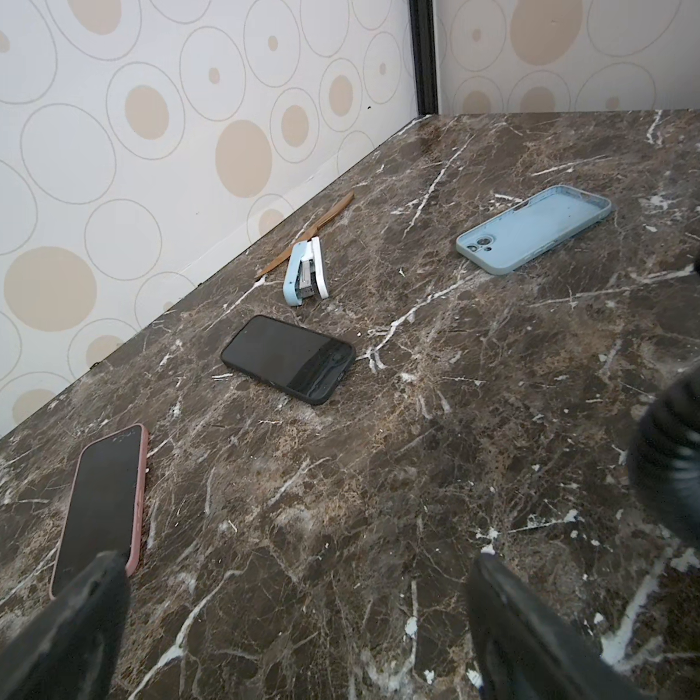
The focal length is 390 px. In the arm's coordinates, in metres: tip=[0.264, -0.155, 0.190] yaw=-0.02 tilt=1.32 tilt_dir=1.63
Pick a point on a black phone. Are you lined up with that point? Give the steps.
Black phone: pixel (299, 360)
Where the gripper would land if lowered vertically: below the picture
Offset right in the picture ≈ -0.049 m
Offset up in the picture ≈ 0.257 m
Picture right, in the arm's axes = (cos(yaw), sin(yaw)) = (cos(-0.02), sin(-0.02)) = (1.000, -0.020)
Picture up, in the arm's axes = (-sin(yaw), cos(yaw)) = (0.020, 1.000)
Move = offset right × picture right + offset up × picture up = -0.049 × (1.000, -0.020) + 0.257 × (0.020, 1.000) = (-0.044, 0.258) m
New position = tip + move = (0.264, -0.155) + (-0.044, 0.258) = (0.220, 0.103) m
Distance to move = √((-0.044)² + 0.258²) = 0.262 m
Lined up (within 0.02 m)? 0.262 ≥ 0.02, so no
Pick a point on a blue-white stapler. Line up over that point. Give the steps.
Blue-white stapler: pixel (303, 283)
Where the gripper would land if lowered vertically: below the picture
Offset right in the picture ≈ -0.036 m
Offset up in the picture ≈ 0.365 m
Picture right, in the arm's axes = (cos(yaw), sin(yaw)) = (cos(-0.02), sin(-0.02)) = (1.000, -0.020)
Picture up, in the arm's axes = (-sin(yaw), cos(yaw)) = (0.020, 1.000)
Move = offset right × picture right + offset up × picture up = -0.036 × (1.000, -0.020) + 0.365 × (0.020, 1.000) = (-0.029, 0.366) m
New position = tip + move = (0.264, -0.155) + (-0.029, 0.366) = (0.235, 0.211) m
Distance to move = √((-0.029)² + 0.366²) = 0.367 m
Already lined up (within 0.02 m)? 0.367 ≥ 0.02, so no
